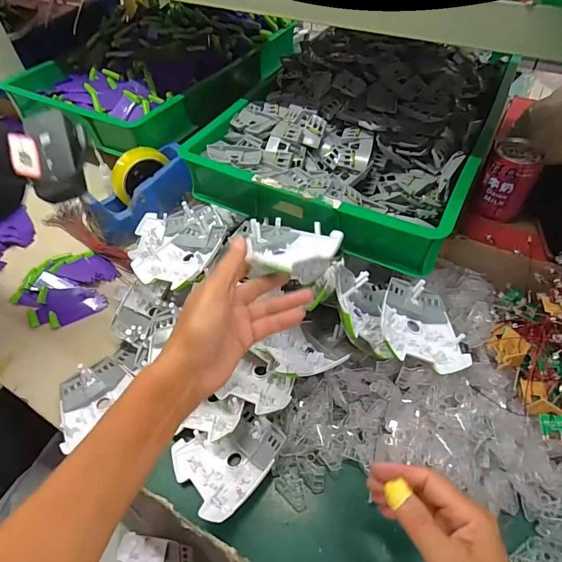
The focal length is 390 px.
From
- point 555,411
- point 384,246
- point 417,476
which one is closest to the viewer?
point 417,476

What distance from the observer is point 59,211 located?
687mm

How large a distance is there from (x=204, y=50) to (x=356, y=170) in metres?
0.47

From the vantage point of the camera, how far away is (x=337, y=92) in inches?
22.78

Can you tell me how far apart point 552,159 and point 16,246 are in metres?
0.85

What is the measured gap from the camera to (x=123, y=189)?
0.61m

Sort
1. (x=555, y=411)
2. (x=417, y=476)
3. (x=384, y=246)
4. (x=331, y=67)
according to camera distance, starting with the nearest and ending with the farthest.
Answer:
(x=417, y=476) < (x=555, y=411) < (x=384, y=246) < (x=331, y=67)

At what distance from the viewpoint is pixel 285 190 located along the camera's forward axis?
466mm

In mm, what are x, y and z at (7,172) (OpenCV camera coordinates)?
(-283, -112, 398)

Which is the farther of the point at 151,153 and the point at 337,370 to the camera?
the point at 151,153

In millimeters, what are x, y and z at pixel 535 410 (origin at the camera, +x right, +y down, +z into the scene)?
(263, 134, 398)

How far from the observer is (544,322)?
436 millimetres

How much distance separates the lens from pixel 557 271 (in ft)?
1.51

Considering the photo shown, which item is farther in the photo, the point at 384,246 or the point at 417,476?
the point at 384,246

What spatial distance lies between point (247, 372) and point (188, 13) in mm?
797

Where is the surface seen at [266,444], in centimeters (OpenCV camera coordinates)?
(-1.6, 17.8, 42.2)

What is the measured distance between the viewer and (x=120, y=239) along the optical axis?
0.62 meters

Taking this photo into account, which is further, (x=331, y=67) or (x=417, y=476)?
(x=331, y=67)

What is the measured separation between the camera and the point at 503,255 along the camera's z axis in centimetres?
50.5

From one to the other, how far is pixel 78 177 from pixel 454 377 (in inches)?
18.26

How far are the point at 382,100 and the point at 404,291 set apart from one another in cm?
32.1

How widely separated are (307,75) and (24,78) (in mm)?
573

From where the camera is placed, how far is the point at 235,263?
0.31m
